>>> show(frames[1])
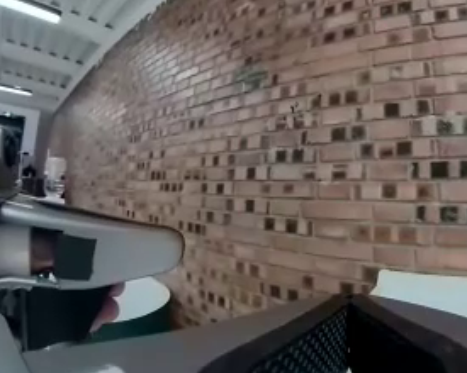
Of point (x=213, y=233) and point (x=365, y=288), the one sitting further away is point (x=213, y=233).
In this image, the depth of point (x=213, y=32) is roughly 52 inches.
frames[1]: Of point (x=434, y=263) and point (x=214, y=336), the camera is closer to point (x=214, y=336).
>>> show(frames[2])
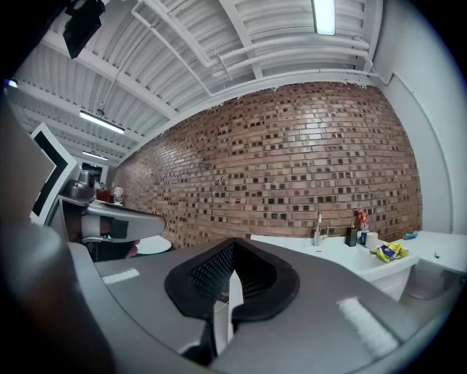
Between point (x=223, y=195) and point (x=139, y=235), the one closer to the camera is point (x=139, y=235).
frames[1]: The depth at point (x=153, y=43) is 74 inches.
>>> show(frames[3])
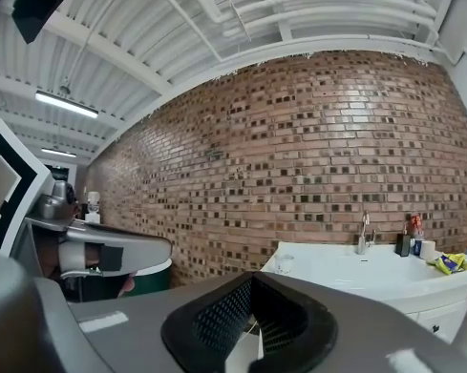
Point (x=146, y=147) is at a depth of 75 inches.
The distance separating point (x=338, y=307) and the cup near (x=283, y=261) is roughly 19 inches.
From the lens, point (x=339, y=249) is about 26 inches away.
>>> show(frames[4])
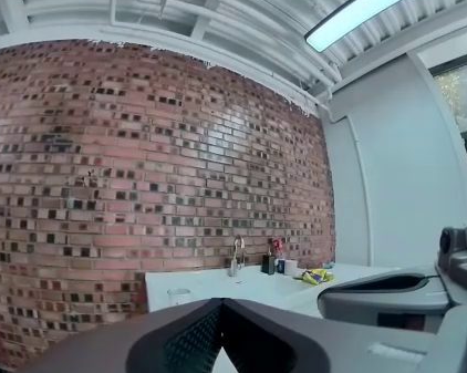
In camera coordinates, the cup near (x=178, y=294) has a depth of 17 inches.
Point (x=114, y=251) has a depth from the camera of 27 inches.
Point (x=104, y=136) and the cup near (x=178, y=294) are 36 inches apart.
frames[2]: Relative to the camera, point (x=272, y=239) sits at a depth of 31 inches.
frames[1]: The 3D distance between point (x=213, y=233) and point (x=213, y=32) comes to 40 inches.
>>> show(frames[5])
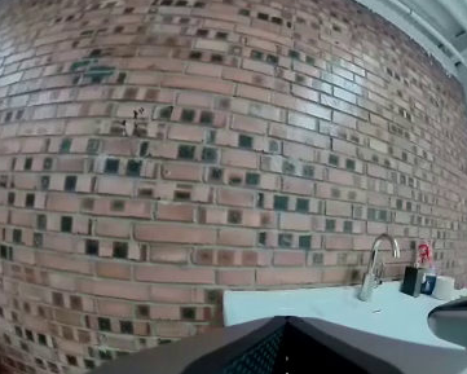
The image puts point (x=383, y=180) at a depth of 26 inches.
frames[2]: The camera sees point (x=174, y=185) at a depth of 56 inches.
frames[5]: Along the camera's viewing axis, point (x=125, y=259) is 22 inches out.
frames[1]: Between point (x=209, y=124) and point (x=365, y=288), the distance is 38 inches.
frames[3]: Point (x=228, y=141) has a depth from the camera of 48 inches.
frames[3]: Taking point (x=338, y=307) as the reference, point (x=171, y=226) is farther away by 53 inches.
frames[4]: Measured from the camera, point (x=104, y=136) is 32 inches away.
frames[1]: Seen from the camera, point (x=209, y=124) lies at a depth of 48 inches.
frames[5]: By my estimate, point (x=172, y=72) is 26 inches from the camera.
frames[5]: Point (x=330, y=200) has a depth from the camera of 25 inches.
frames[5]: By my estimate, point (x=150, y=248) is 22 inches from the camera.
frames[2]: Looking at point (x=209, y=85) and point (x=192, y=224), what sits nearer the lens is point (x=192, y=224).
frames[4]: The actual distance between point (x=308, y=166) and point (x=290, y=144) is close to 12 inches.
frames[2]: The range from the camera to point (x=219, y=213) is 41 inches.
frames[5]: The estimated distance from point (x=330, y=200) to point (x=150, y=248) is 24 inches.
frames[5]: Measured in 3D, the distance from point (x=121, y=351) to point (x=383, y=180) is 46 inches.
